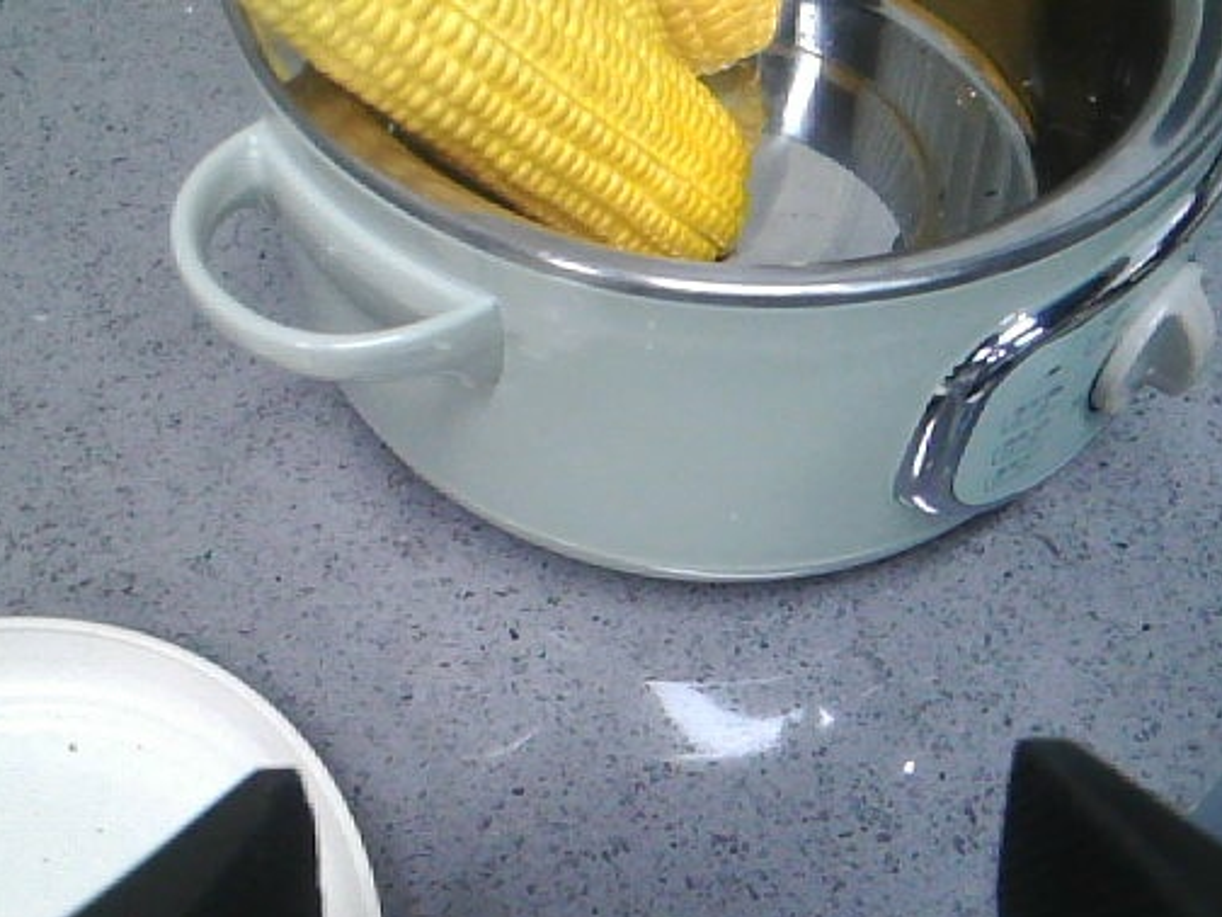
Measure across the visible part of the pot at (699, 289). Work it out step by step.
Actual size: about 21.5 cm
Edge pixels: (190, 289), (1201, 289)
Size in the image = 1201 - 190 = 1011 px
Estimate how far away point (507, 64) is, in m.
0.248
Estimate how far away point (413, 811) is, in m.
0.309
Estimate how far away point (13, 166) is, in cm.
41.5
